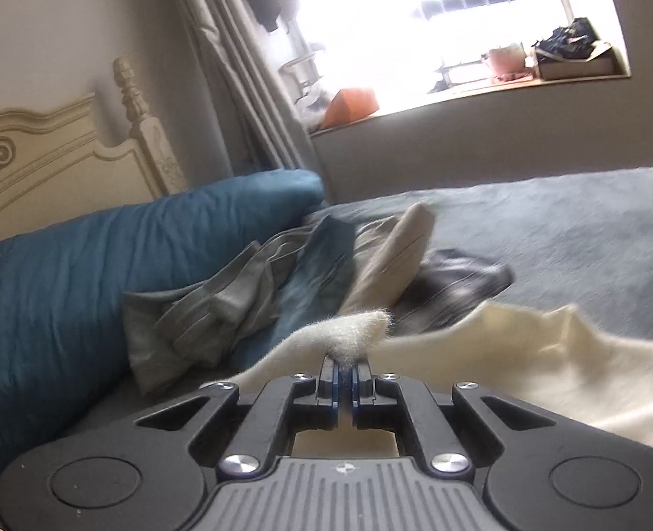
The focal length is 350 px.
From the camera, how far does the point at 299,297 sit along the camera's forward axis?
38.0 cm

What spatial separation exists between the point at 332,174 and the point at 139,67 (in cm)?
102.9

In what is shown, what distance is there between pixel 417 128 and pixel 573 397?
53.47 inches

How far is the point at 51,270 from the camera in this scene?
0.530 m

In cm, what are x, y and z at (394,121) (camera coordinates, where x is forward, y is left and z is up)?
(138.3, -27.5, 59.1)

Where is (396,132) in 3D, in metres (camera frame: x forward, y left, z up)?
(1.405, -0.285, 0.550)

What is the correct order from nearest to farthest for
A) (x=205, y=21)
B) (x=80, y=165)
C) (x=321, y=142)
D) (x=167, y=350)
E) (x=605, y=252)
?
(x=605, y=252) → (x=167, y=350) → (x=80, y=165) → (x=205, y=21) → (x=321, y=142)

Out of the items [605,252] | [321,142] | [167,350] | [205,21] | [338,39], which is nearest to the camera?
[605,252]

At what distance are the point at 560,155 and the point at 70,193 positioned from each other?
5.785ft

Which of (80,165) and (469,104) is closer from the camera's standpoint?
(80,165)

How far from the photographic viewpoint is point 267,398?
84mm

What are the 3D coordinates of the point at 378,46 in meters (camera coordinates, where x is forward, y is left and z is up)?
(1.855, -0.293, 1.309)

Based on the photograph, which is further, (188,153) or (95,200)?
(188,153)

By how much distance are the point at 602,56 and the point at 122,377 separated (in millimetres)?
1667

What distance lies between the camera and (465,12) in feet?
4.918

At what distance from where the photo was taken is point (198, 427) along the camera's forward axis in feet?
0.220

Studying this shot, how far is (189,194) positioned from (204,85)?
1069mm

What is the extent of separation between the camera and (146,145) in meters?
1.194

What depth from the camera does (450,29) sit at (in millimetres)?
1597

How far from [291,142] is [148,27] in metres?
0.903

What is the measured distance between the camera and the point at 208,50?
1253 millimetres

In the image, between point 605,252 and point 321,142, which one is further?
point 321,142

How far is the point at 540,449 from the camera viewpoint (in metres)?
0.053
